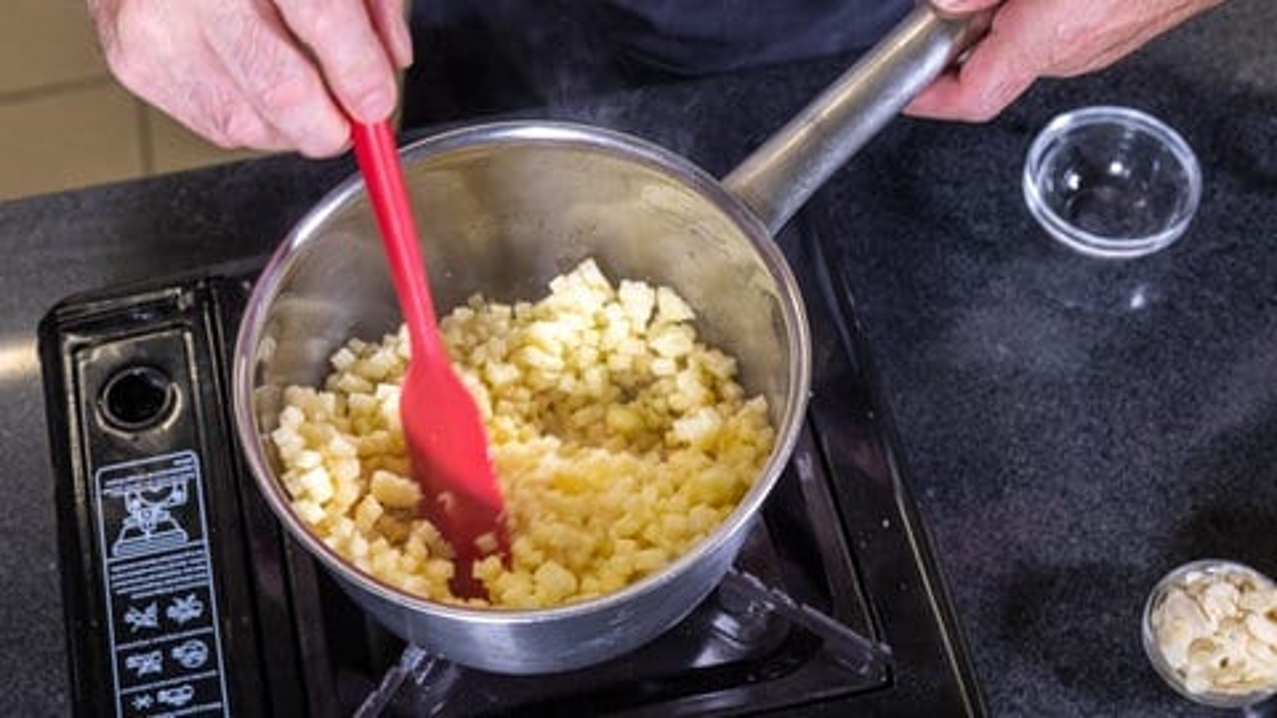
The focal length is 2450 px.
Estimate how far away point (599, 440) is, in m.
0.926
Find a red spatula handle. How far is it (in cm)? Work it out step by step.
Position in the image: (397, 232)
Edge pixels: (368, 123), (432, 360)
Span in pixels = sqrt((432 - 368)^2 + (360 - 123)^2) = 245 px
Physical span: about 8.3 cm
Depth = focal length * physical span / span in pixels = 2450 * 8.3 / 245 = 83.0 cm
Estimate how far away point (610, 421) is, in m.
0.922
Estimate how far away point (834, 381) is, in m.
0.928
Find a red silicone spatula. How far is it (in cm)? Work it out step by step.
Position in the image: (432, 378)
Edge pixels: (373, 123), (480, 591)
Span in pixels = sqrt((480 - 373)^2 + (591 - 123)^2) = 480 px
Physical span: about 17.2 cm
Depth = focal length * physical span / span in pixels = 2450 * 17.2 / 480 = 87.8 cm
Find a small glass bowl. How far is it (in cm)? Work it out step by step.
Position in the image: (1113, 182)
Edge pixels: (1025, 166), (1198, 198)
Span in pixels = sqrt((1198 - 1025)^2 + (198 - 166)^2) = 176 px
Physical span: about 7.2 cm
Depth = focal length * physical span / span in pixels = 2450 * 7.2 / 176 = 100.2 cm
